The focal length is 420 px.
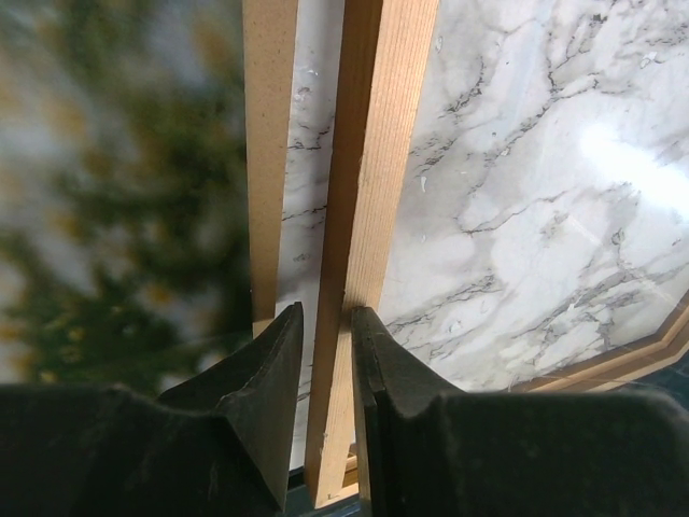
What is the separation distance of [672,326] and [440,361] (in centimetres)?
24.7

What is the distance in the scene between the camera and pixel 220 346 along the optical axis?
0.151 meters

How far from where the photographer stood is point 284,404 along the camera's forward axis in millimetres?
111

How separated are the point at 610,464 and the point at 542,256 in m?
0.202

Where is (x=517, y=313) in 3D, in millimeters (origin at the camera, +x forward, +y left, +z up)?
(239, -96, -29)

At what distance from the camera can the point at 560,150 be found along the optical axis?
17.2cm

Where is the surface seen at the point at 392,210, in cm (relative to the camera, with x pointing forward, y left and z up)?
(12.7, -1.4, 1.6)

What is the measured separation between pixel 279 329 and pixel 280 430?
2.6 centimetres

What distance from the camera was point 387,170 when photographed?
0.118m

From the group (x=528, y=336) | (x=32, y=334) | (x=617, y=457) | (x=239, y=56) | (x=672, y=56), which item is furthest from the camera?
(x=528, y=336)

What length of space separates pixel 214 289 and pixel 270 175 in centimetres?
4.2

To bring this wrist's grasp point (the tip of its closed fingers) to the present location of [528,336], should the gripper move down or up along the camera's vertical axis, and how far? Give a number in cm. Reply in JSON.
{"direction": "down", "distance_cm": 2.7}

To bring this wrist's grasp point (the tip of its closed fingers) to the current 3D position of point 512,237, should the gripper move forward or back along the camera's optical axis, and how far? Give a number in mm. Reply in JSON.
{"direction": "forward", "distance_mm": 46}

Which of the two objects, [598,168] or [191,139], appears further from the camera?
[598,168]

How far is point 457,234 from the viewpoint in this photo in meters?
0.177

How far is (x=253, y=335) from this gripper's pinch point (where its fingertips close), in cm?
3.0

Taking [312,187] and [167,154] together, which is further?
[312,187]

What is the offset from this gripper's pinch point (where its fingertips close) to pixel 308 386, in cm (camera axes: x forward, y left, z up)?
(4.8, 1.2, -3.8)

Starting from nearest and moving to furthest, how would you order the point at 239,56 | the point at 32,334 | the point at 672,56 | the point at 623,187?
the point at 239,56
the point at 32,334
the point at 672,56
the point at 623,187

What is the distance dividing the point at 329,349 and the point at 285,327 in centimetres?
5.0

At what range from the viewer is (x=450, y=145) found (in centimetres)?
14.8

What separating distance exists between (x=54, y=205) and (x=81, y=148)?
17 millimetres

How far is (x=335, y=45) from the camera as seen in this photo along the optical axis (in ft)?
0.367

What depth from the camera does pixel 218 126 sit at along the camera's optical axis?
0.105m

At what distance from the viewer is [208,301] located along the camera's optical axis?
0.448ft

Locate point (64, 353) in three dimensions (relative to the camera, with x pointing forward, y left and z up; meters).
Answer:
(0.127, 0.086, -0.027)
